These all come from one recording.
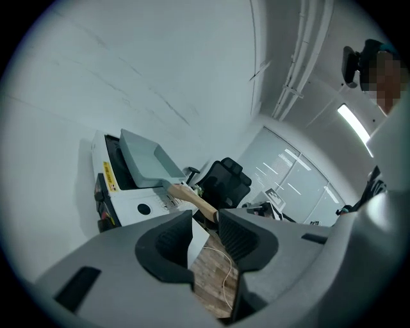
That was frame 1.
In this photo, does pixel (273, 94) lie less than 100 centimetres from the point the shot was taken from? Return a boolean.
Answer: False
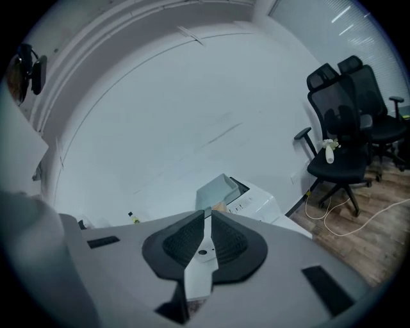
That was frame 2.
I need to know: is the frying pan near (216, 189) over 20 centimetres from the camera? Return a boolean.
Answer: True
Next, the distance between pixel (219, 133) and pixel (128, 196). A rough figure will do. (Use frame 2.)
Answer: Around 93 centimetres
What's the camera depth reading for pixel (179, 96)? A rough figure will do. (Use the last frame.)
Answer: Around 67 centimetres
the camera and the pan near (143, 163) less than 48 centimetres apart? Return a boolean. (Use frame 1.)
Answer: True
